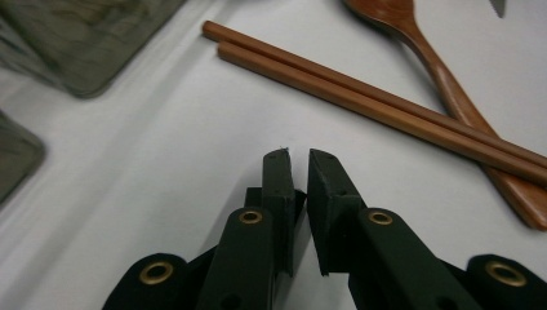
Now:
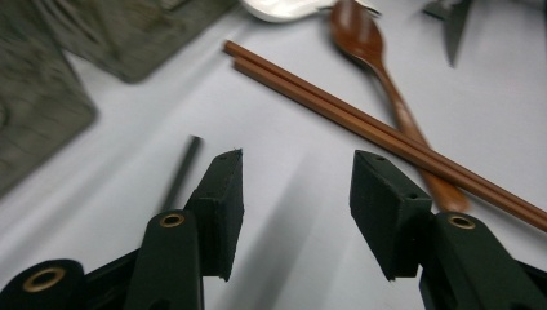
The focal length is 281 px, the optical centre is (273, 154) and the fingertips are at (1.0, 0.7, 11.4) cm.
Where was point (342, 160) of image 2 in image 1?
[381, 168]
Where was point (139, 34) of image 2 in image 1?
[85, 30]
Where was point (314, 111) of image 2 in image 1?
[334, 105]
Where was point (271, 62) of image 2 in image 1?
[267, 44]
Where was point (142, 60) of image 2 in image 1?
[97, 63]
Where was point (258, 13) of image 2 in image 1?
out of view
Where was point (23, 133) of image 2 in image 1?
out of view
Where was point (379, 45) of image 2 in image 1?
[409, 1]
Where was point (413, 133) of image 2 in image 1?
[470, 118]
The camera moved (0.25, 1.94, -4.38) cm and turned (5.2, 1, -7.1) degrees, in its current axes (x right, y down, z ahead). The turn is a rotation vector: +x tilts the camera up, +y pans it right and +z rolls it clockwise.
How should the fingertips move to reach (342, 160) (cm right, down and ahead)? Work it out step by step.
Match in image 1: (381, 168)
Lens distortion: small
Without the rotation = (381, 168) rotated by (-5.2, -1, 7.1) degrees = (372, 207)
Parallax in y = 207 - 160 = 47 px
Pixels from centre = 207 - 154 = 53 px
Depth = (focal length × move down - pixels from centre × move ahead) / parallax = (281 × 1.94 - 53 × (-4.38)) / 47 = (545.14 - (-232.14)) / 47 = 777.28 / 47 = 16.5 cm
Right of the camera = (x - centre x) × depth / focal length = (342 - 273) × 16.5 / 281 = 4.1 cm
Down from the camera = (y - centre y) × depth / focal length = (160 - 154) × 16.5 / 281 = 0.4 cm
From the fingertips = (right, down, depth) - fingertips = (4.1, 0.4, 16.5) - (1.0, 0.7, 11.4) = (3.1, -0.3, 5.1) cm
Between the fingers? no
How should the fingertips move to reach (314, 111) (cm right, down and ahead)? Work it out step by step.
Match in image 1: (334, 105)
Lens distortion: small
Without the rotation = (334, 105) rotated by (-5.2, -1, 7.1) degrees = (332, 138)
Parallax in y = 138 - 111 = 27 px
Pixels from centre = 138 - 154 = -16 px
Depth = (focal length × move down - pixels from centre × move ahead) / parallax = (281 × 1.94 - (-16) × (-4.38)) / 27 = (545.14 - 70.08) / 27 = 475.06 / 27 = 17.6 cm
Right of the camera = (x - centre x) × depth / focal length = (314 - 273) × 17.6 / 281 = 2.6 cm
Down from the camera = (y - centre y) × depth / focal length = (111 - 154) × 17.6 / 281 = -2.7 cm
From the fingertips = (right, down, depth) - fingertips = (2.6, -2.7, 17.6) - (1.0, 0.7, 11.4) = (1.6, -3.4, 6.2) cm
Between the fingers? no
